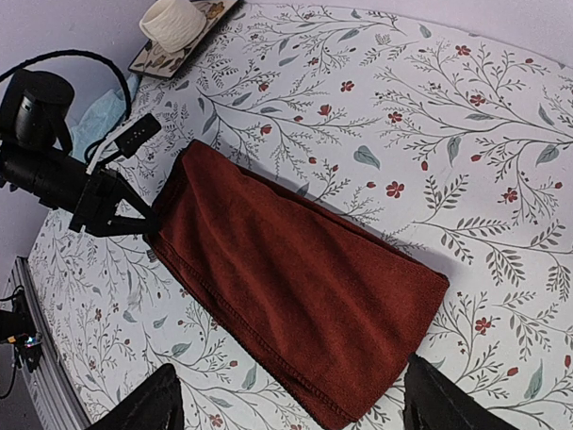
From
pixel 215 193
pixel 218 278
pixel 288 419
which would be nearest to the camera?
pixel 288 419

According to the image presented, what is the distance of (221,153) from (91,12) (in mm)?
514

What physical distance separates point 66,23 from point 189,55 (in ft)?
1.057

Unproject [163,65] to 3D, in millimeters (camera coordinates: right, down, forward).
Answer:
(-232, -281, 530)

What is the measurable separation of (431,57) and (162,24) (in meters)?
0.438

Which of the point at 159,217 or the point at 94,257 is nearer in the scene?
the point at 159,217

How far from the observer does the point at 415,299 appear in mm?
228

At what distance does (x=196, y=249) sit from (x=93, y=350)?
9.75 inches

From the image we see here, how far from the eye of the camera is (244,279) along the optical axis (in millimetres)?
304

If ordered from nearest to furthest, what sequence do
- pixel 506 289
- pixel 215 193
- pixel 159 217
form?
pixel 506 289
pixel 215 193
pixel 159 217

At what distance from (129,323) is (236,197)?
0.723ft

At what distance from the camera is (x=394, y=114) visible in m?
0.307

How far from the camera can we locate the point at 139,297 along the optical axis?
0.373 m

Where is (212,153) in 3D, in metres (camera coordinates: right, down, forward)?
(-0.088, -0.074, 0.373)

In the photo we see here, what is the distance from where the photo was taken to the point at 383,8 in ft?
1.181

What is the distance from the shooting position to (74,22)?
0.497 meters

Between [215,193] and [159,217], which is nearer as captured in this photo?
[215,193]

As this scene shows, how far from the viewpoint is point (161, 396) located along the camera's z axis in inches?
3.06

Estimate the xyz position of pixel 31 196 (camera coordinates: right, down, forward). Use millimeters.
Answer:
(-601, -44, 592)

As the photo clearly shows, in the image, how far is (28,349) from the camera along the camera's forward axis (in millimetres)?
451

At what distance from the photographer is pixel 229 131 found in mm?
398

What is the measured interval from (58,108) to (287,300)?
0.900 ft

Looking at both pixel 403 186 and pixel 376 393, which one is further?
pixel 403 186
